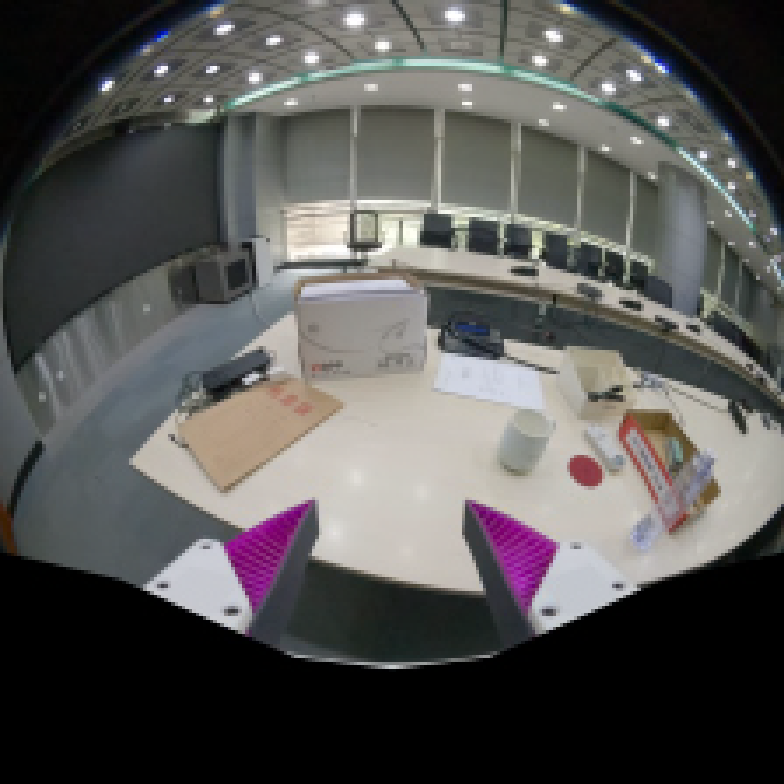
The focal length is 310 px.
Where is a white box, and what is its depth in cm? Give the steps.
Pixel: (362, 330)
Endpoints: (300, 329), (426, 320)
Size in the image = √((426 − 300)² + (329 − 320)²) = 126 px
Physical size ≈ 30.3 cm
Distance = focal length × physical size / size in the image = 310 × 30.3 / 126 = 74.5 cm
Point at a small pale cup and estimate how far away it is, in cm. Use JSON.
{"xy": [523, 442], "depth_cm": 50.1}
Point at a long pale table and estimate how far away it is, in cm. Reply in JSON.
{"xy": [386, 474], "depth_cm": 54.4}
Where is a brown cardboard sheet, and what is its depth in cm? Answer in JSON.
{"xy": [253, 428], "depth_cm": 61.6}
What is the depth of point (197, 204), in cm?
275.2
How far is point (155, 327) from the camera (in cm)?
272.0
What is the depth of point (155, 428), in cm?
157.3
